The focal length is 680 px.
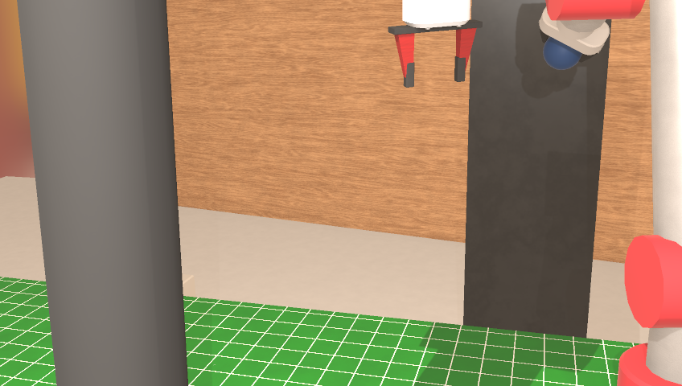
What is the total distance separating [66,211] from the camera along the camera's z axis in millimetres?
242

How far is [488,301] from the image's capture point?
205.5cm

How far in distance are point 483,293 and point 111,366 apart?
188.7 cm

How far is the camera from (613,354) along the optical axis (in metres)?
0.79

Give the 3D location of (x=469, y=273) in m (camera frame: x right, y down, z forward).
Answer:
(0.388, 0.242, 2.049)

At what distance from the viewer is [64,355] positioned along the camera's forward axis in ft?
0.84

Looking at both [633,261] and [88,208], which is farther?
[633,261]

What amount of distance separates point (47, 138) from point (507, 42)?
174.7 centimetres

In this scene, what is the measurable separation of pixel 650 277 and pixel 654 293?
16mm

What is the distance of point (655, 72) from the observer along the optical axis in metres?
0.66

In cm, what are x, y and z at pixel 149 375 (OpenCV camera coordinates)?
(-7.4, 7.1, 26.2)

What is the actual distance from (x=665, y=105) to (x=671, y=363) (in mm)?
251

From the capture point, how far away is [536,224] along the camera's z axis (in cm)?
195.4

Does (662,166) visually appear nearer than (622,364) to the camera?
Yes

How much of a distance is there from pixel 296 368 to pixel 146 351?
0.54 m

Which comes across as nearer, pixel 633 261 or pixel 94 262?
pixel 94 262

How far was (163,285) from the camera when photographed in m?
0.26

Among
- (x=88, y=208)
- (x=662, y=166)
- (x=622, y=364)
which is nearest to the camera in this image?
(x=88, y=208)

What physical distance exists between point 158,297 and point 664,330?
566mm

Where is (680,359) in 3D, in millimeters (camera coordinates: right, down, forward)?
(329, 161, 655)

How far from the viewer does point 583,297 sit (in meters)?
1.97

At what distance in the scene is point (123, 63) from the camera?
23.5 centimetres

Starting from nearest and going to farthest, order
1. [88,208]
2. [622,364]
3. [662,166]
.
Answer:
1. [88,208]
2. [662,166]
3. [622,364]
